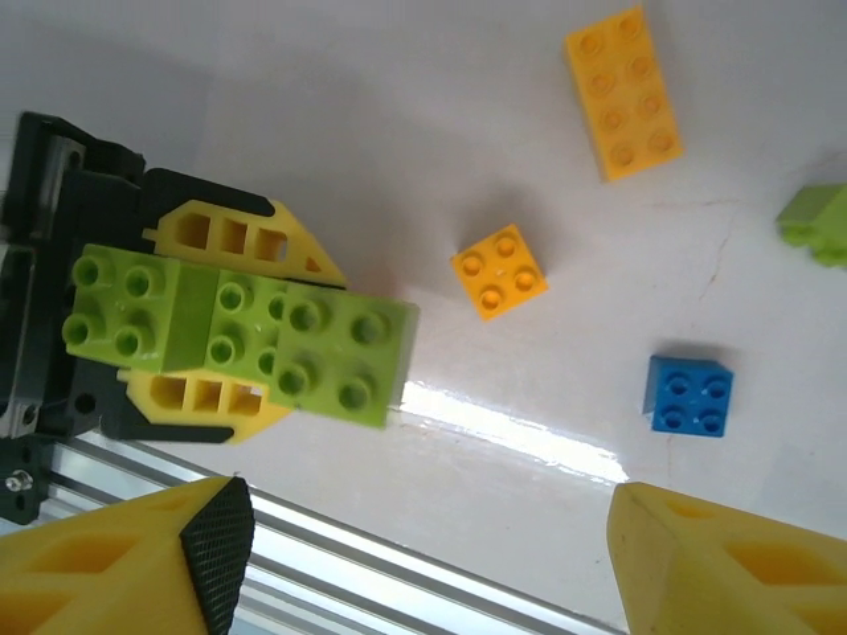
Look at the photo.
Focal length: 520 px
If a divider were set up midway between the square orange brick at 502,271 and the square blue brick at 688,394, which compartment would the square blue brick at 688,394 end up in, from the camera's view: left or right?
=> Right
Should I advise someone starting from the square orange brick at 502,271 to search to the left in the image for the green brick at 821,225?
=> No
If the camera were level and pointing due north, would the square blue brick at 688,394 be toward the east or west?
=> East
Would pulling the long orange brick at 625,93 toward the green brick at 821,225 mean dragging it to the right in the image?
=> Yes
Sweeping upward from the bottom border of the picture, would the square blue brick at 688,394 be reached after the long orange brick at 625,93?
=> No
